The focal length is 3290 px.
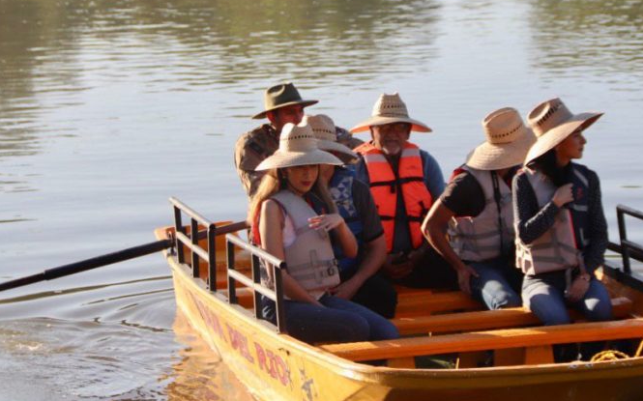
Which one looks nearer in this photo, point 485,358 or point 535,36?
point 485,358

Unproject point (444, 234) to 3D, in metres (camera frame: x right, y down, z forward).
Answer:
(0.72, 0.20, 19.37)

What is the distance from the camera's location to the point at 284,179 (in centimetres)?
1801

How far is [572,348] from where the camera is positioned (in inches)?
696

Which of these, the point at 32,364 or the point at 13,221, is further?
the point at 13,221

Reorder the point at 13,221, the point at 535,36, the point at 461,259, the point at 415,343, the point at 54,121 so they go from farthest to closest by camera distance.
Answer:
1. the point at 535,36
2. the point at 54,121
3. the point at 13,221
4. the point at 461,259
5. the point at 415,343

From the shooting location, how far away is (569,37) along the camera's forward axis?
1728 inches

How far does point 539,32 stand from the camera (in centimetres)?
4484

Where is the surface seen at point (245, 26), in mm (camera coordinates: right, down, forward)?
(-1130, -2575, 48683)

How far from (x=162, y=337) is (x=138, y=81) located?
1821 cm

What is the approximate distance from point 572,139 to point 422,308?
8.85 feet

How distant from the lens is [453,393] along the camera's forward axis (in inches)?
597

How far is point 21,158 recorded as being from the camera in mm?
33043

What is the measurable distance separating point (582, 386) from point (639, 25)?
3045cm

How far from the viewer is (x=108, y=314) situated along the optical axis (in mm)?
23458

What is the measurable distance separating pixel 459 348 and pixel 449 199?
2781 millimetres

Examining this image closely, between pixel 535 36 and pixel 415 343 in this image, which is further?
pixel 535 36

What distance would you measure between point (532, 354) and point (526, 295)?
109 cm

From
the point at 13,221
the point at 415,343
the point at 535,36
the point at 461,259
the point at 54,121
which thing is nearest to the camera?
the point at 415,343

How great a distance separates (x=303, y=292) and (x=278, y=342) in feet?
3.09

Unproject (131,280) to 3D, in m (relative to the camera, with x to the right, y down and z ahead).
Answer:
(-1.45, 0.61, 25.19)

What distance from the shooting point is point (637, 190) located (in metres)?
27.8

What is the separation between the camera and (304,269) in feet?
59.2
